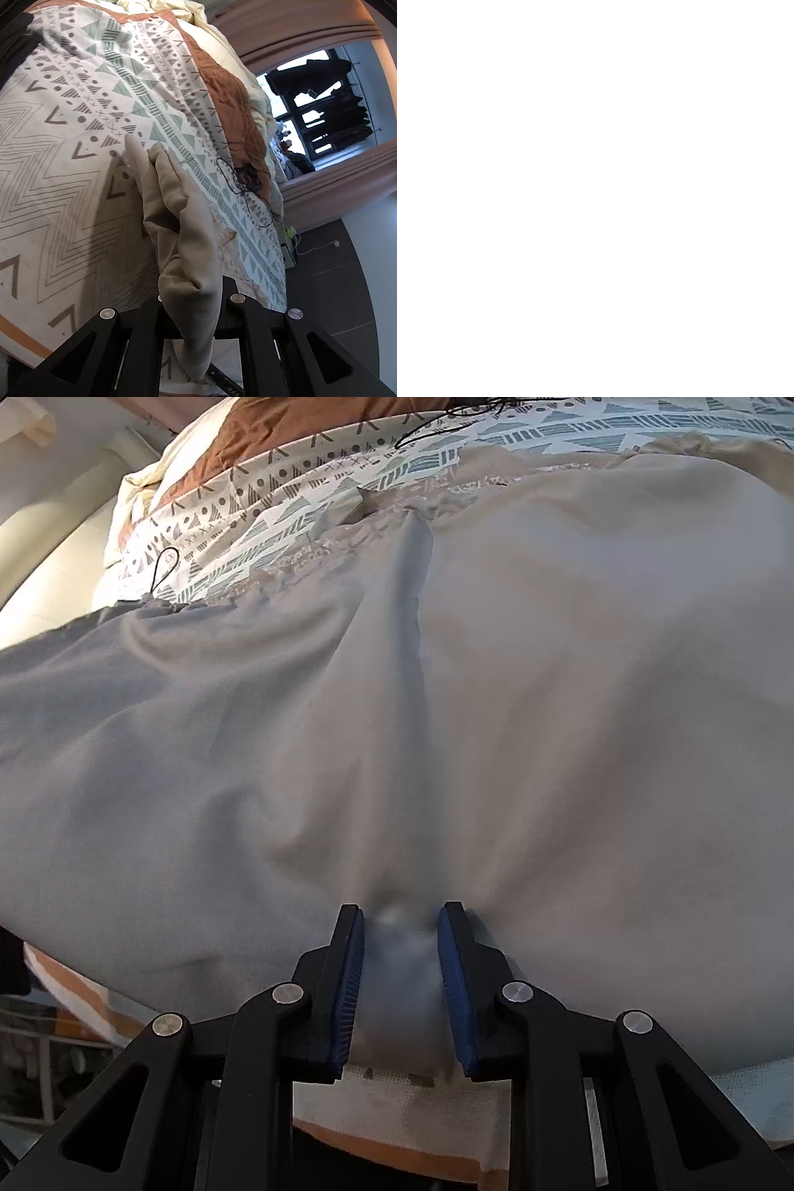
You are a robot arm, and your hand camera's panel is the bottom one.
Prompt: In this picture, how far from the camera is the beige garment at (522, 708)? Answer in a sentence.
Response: From where the picture was taken, the beige garment at (522, 708) is about 0.120 metres away.

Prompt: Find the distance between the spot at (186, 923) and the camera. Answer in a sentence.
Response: The spot at (186, 923) lies at roughly 0.109 metres from the camera.

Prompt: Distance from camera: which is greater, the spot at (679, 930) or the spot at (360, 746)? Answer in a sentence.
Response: Between the spot at (679, 930) and the spot at (360, 746), the one lying at greater depth is the spot at (360, 746).

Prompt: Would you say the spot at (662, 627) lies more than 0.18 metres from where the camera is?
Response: no

